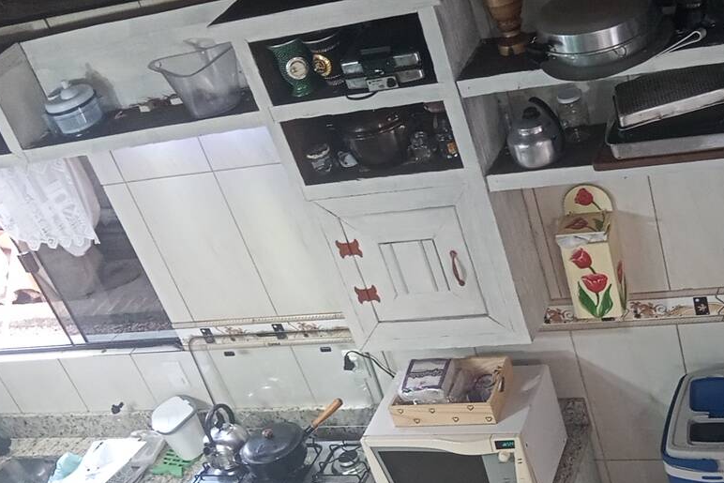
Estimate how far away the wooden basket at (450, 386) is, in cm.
396.7
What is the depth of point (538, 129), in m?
3.22
